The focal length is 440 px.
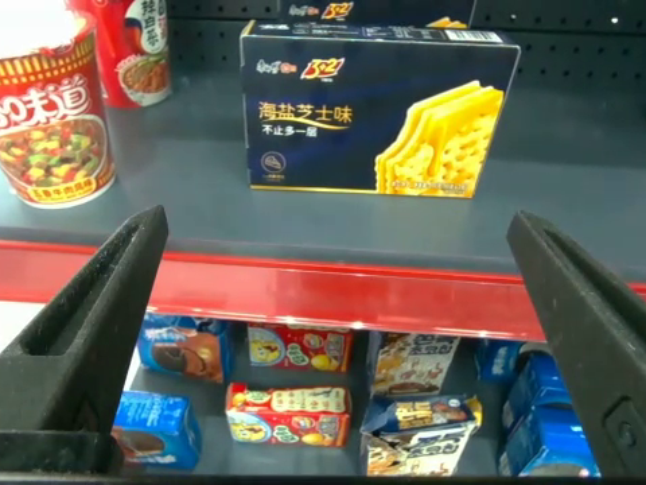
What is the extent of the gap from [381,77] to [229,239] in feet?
0.41

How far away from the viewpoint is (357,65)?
0.24 m

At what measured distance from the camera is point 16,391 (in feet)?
0.22

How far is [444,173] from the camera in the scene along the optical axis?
28.9 centimetres

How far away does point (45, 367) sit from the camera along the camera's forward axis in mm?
72

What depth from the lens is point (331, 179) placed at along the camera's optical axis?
0.29 meters

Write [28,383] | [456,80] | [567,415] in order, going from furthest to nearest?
[567,415], [456,80], [28,383]

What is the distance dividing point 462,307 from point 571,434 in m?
0.33

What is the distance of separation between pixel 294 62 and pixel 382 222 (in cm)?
10.8

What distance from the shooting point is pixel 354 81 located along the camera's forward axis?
0.25 m

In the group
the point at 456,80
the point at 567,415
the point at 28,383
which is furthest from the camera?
the point at 567,415

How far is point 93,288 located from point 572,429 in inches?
20.87

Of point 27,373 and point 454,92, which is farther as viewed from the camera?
point 454,92

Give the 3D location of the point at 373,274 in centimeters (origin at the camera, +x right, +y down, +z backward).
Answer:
(2.8, 1.8, -25.1)

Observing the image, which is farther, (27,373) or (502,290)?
(502,290)

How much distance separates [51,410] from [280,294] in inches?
7.45

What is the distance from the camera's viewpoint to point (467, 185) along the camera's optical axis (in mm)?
295

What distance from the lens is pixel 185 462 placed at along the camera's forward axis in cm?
50.2

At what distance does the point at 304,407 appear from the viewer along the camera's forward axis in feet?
1.65

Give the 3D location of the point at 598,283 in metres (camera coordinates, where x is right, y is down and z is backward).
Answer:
(0.064, 0.010, -0.104)

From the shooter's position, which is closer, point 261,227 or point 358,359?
point 261,227

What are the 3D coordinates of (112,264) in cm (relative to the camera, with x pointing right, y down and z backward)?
(-5.0, 0.5, -10.1)

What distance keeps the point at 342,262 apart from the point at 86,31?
0.602 feet
